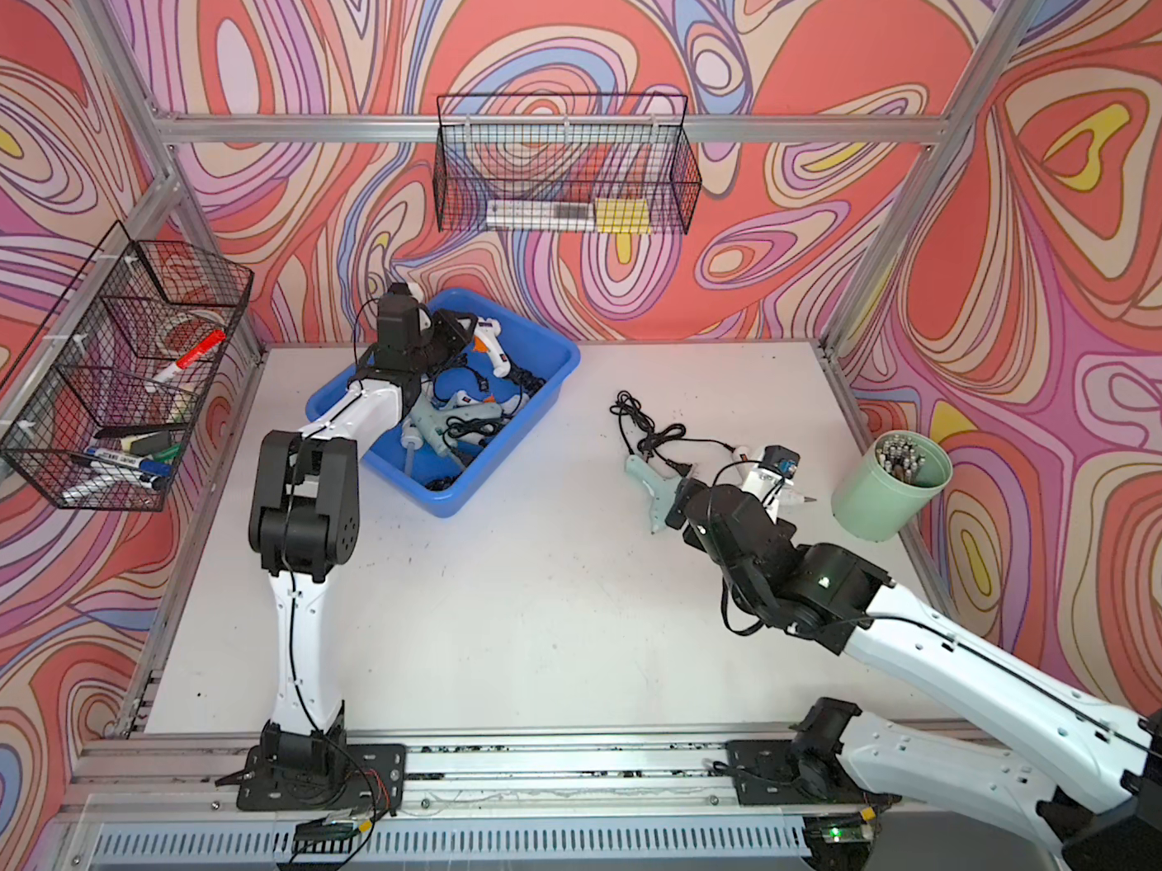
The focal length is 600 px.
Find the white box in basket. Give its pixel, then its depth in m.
(554, 215), 0.849 m
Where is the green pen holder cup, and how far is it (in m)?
(896, 477), 0.847 m
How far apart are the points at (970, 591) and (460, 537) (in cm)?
77.5
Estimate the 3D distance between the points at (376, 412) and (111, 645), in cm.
51.6
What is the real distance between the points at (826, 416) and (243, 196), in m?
1.107
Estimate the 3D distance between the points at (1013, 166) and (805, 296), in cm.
40.7
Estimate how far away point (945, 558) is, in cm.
95.8
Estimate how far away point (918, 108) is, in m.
0.915
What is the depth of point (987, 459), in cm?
85.0
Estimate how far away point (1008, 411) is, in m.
0.818
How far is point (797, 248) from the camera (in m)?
1.106
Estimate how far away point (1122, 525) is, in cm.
66.7
